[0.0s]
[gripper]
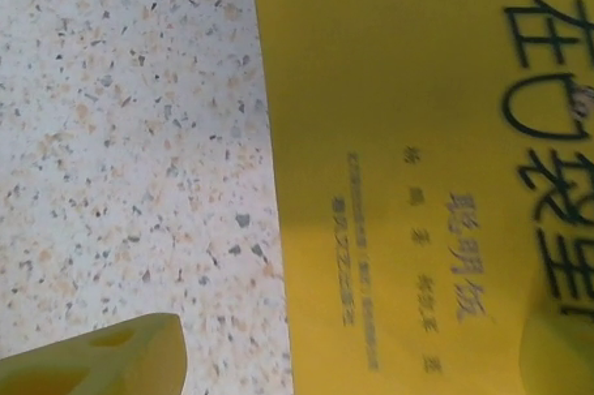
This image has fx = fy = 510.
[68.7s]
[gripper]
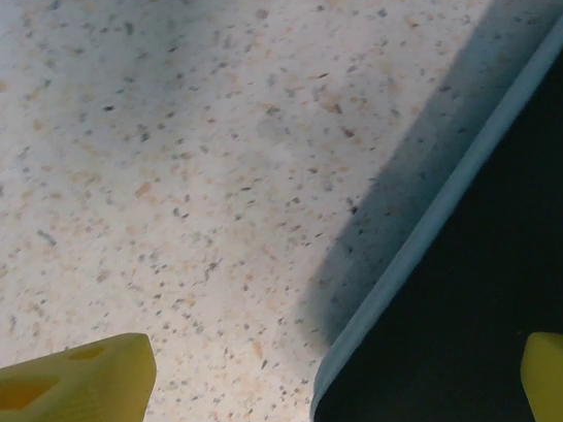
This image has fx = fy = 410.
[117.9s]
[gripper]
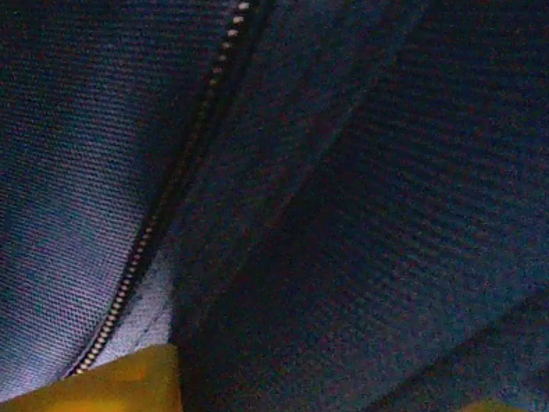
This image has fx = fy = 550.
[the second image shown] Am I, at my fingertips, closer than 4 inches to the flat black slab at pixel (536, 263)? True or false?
true

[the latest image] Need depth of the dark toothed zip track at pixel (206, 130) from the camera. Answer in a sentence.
It's about 3.1 inches away.

